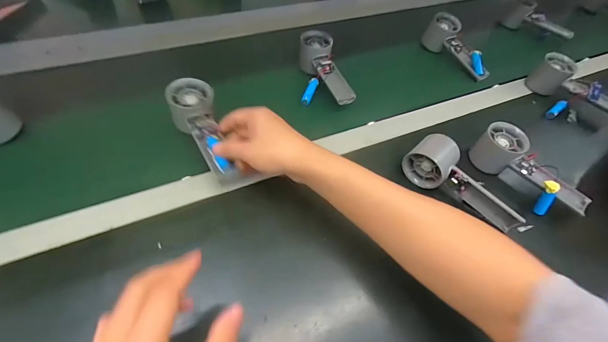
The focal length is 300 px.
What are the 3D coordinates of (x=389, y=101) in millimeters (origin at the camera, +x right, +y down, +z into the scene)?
(204, -167, 727)

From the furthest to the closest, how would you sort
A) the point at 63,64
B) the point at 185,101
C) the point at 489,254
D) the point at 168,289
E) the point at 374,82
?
the point at 374,82
the point at 63,64
the point at 185,101
the point at 489,254
the point at 168,289

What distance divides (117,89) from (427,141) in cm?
62.2

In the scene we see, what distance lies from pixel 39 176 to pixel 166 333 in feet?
1.655

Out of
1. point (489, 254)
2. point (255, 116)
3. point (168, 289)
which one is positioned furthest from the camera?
point (255, 116)

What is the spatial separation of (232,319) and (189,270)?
47mm

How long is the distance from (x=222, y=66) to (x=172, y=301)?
2.350ft

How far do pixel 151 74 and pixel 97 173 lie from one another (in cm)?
25.3

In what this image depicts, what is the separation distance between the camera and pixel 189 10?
79.7 centimetres

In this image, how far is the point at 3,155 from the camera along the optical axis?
465mm

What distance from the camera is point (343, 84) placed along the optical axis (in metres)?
0.497

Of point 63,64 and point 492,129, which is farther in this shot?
point 63,64

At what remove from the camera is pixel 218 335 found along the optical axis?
210mm

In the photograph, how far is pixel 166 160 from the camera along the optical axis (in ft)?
2.527

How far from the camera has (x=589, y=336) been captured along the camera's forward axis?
0.187 meters

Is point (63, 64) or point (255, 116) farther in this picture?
point (63, 64)

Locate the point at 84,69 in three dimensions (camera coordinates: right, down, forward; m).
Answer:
(-0.416, -0.193, 0.576)

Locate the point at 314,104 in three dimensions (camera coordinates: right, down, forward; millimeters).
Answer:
(17, -111, 506)

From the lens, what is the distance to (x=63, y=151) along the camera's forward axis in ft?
1.839

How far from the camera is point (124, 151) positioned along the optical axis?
678 millimetres

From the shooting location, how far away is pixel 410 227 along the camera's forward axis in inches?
11.61

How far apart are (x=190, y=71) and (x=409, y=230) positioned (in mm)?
697

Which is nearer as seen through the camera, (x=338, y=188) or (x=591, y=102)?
(x=338, y=188)
